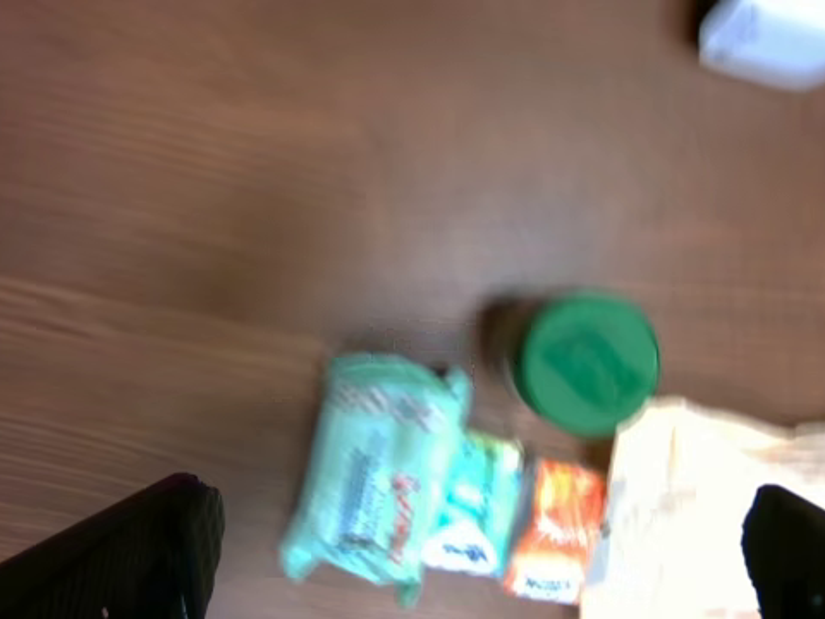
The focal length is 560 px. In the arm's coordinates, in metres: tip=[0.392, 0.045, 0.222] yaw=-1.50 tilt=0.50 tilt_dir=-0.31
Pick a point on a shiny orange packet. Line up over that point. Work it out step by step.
Shiny orange packet: pixel (547, 573)
Where the gripper would land: (398, 376)
Gap right in the image ≈ 0.084 m
Gap up in the image ≈ -0.112 m
Image right, in the arm's axes = (cos(yaw), sin(yaw)) = (cos(-1.50), sin(-1.50)) = (0.071, -0.997)
Image up, in the arm's axes = (-sin(yaw), cos(yaw)) = (0.997, 0.071)
Move = gap right × image right + gap up × image up = 0.084 × (0.071, -0.997) + (-0.112) × (0.997, 0.071) = (-0.106, -0.092) m
New position = tip + move = (0.392, 0.045) + (-0.106, -0.092) = (0.286, -0.047) m
Length of the move = √((-0.106)² + (-0.092)²) = 0.140 m
Lined up already (within 0.02 m)? 0.140 ≥ 0.02, so no
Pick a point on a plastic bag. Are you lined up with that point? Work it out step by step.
Plastic bag: pixel (394, 406)
Where the gripper would land: (398, 376)
Gap right in the image ≈ -0.002 m
Gap up in the image ≈ -0.016 m
Image right, in the arm's axes = (cos(yaw), sin(yaw)) = (cos(-1.50), sin(-1.50)) = (0.071, -0.997)
Image up, in the arm's axes = (-sin(yaw), cos(yaw)) = (0.997, 0.071)
Move = gap right × image right + gap up × image up = -0.002 × (0.071, -0.997) + (-0.016) × (0.997, 0.071) = (-0.016, 0.001) m
New position = tip + move = (0.392, 0.045) + (-0.016, 0.001) = (0.376, 0.046) m
Length of the move = √((-0.016)² + 0.001²) = 0.016 m
Lined up (within 0.02 m)? 0.016 < 0.02, so yes
